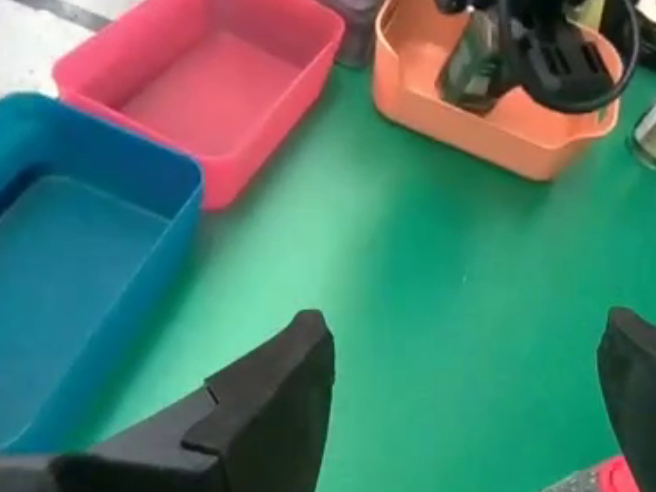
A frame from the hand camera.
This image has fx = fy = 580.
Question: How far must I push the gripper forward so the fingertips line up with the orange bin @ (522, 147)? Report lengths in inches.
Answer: 14.8 inches.

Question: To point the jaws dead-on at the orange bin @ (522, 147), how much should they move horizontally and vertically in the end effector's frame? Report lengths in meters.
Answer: Right 0.080 meters / down 0.035 meters.

